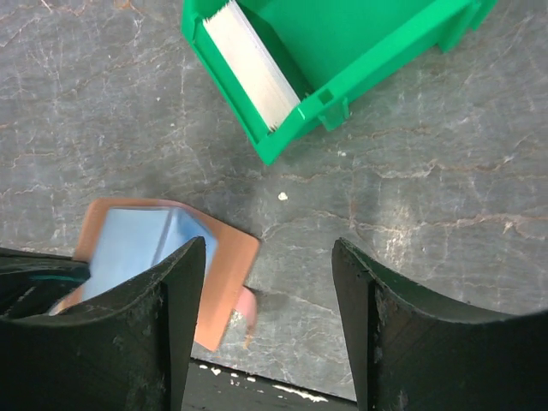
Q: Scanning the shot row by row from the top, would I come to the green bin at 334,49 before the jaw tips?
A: Yes.
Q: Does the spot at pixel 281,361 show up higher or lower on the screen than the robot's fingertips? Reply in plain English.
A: The spot at pixel 281,361 is lower in the image.
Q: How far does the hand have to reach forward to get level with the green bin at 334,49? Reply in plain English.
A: About 16.5 centimeters along the axis.
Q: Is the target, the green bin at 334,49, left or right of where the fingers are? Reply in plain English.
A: I'm going with right.
